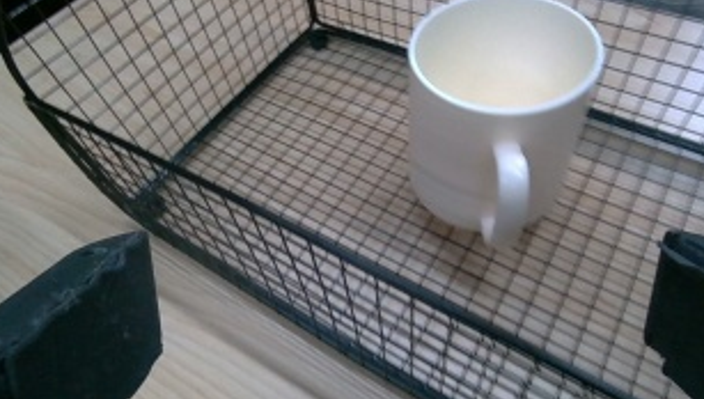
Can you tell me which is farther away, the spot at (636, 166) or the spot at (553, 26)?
spot at (636, 166)
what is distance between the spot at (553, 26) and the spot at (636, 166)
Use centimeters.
10.6
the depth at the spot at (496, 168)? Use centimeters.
20.7
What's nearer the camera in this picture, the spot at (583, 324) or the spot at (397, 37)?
spot at (583, 324)
